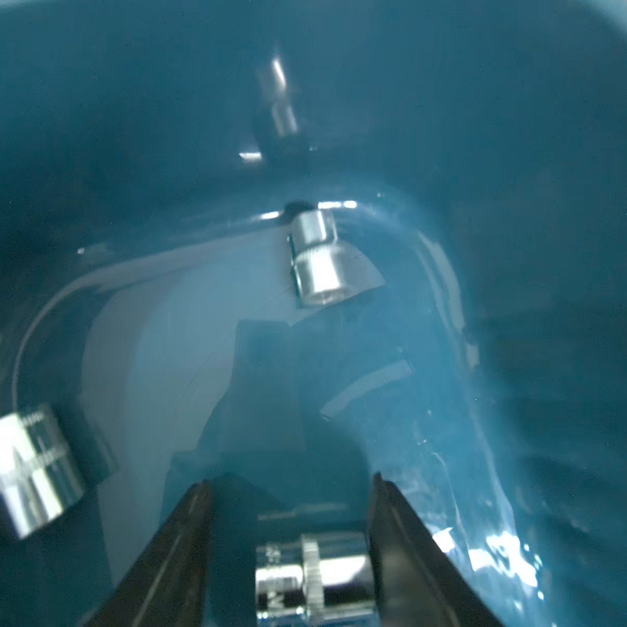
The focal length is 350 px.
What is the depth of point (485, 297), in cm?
10.0
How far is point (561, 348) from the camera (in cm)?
8.3
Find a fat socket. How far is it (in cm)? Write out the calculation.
Pixel: (23, 471)
Opposite edges: (0, 417), (45, 526)
Size in the image = sqrt((45 - 0)^2 + (526 - 417)^2) = 118 px
Actual size ≈ 2.6 cm
Distance = focal length * actual size / size in the image = 350 * 2.6 / 118 = 7.7 cm
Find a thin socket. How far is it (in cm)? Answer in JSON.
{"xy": [316, 257], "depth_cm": 10.1}
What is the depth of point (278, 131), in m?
0.080
